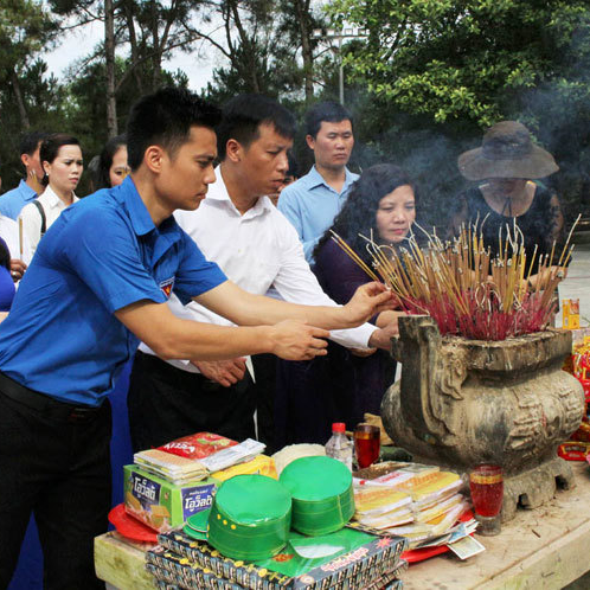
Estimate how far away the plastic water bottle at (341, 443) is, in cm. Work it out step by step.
Endpoints: (334, 423), (351, 471)
Physical size ~ 13.5 cm
Size in the image = sqrt((351 - 334)**2 + (471 - 423)**2) = 51 px
Focal length ~ 710 px
Depth = focal length * physical size / size in the image = 710 * 13.5 / 51 = 187.9 cm
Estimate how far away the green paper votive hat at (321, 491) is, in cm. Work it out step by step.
Endpoints: (318, 455), (317, 535)
Physical size ~ 15.8 cm
Size in the image = sqrt((318 - 317)**2 + (535 - 455)**2) = 80 px
Depth = focal length * physical size / size in the image = 710 * 15.8 / 80 = 140.2 cm
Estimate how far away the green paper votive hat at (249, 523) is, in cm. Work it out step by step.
Endpoints: (249, 474), (249, 562)
Physical size ~ 16.0 cm
Size in the image = 562 - 474 = 88 px
Depth = focal length * physical size / size in the image = 710 * 16.0 / 88 = 129.1 cm
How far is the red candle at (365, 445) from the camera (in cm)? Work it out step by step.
Endpoints: (364, 422), (364, 468)
Physical size ~ 12.3 cm
Size in the image = 468 - 422 = 46 px
Depth = focal length * physical size / size in the image = 710 * 12.3 / 46 = 189.8 cm
